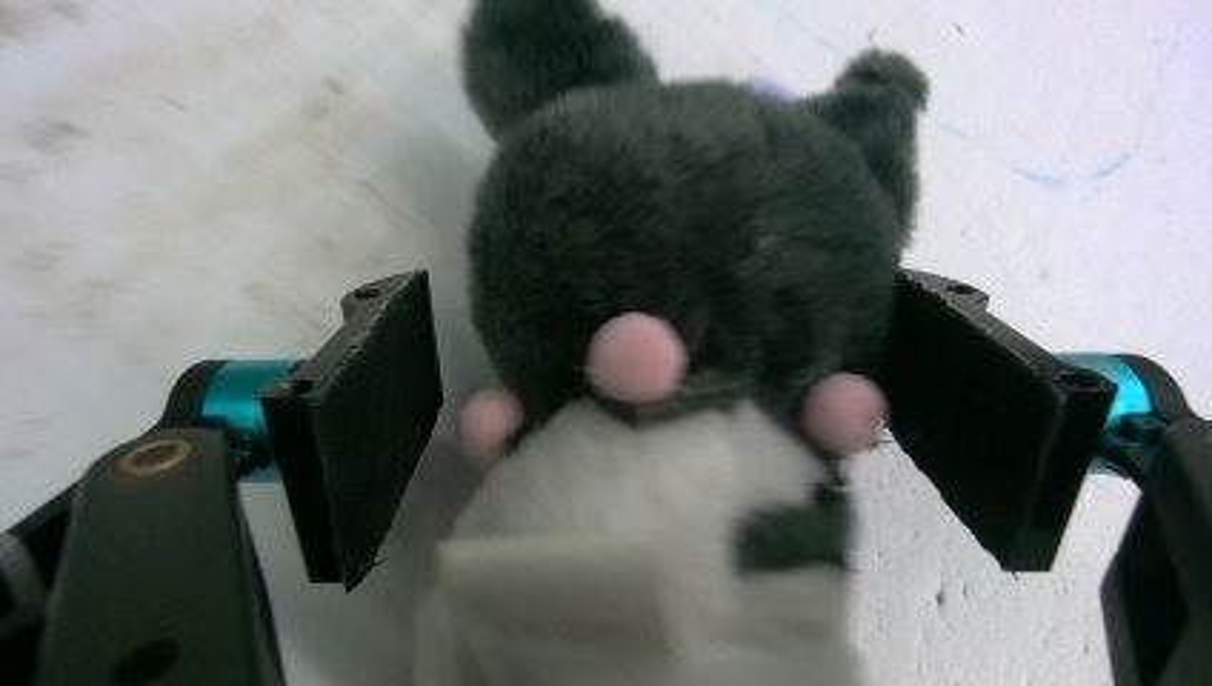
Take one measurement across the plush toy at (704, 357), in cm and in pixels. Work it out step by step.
Physical span ≈ 5.9 cm
Endpoints: (484, 340), (877, 372)
Span in the image = √((877 − 484)² + (372 − 340)²) = 394 px
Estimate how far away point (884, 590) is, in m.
0.115
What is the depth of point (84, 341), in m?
0.106
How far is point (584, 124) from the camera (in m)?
0.083
